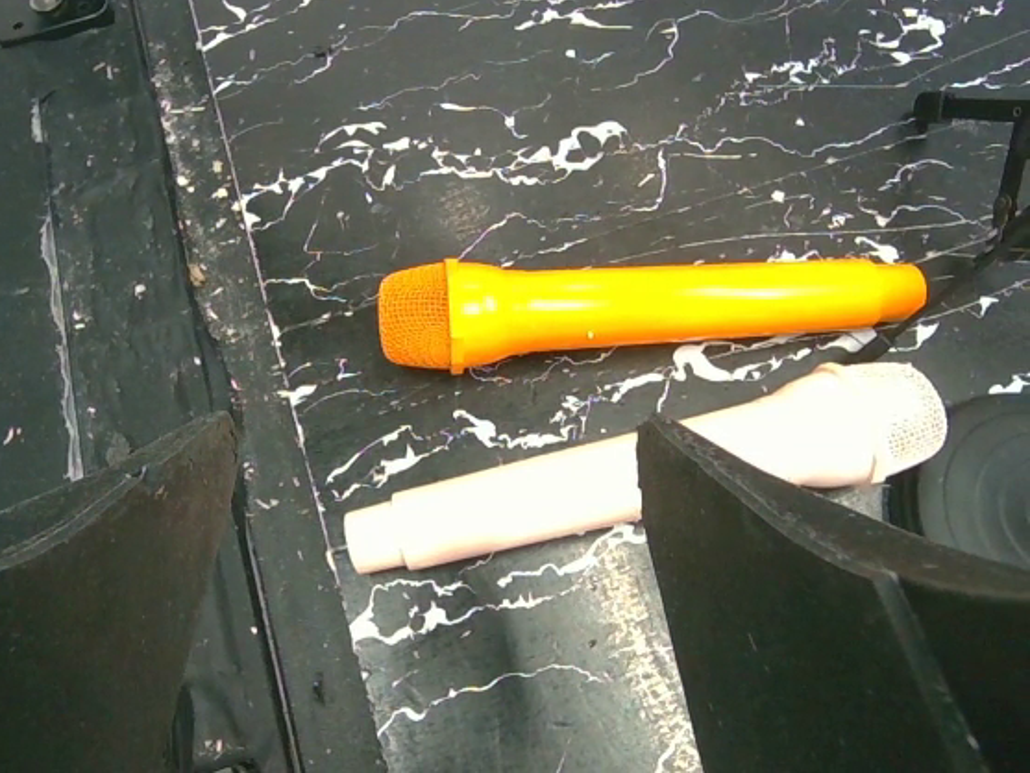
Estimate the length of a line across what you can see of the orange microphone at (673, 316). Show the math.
True span ≈ 23.0 cm
Endpoints: (380, 316), (910, 316)
Span in the image = 910 - 380 = 530 px
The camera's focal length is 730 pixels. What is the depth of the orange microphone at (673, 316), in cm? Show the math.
Distance from the camera = focal length × true span / span in the image = 730 × 23.0 / 530 = 31.7 cm
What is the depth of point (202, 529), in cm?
12.9
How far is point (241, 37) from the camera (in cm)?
42.2
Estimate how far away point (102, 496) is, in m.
0.097
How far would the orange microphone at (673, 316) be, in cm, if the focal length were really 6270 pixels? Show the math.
Distance from the camera = focal length × true span / span in the image = 6270 × 23.0 / 530 = 272.1 cm
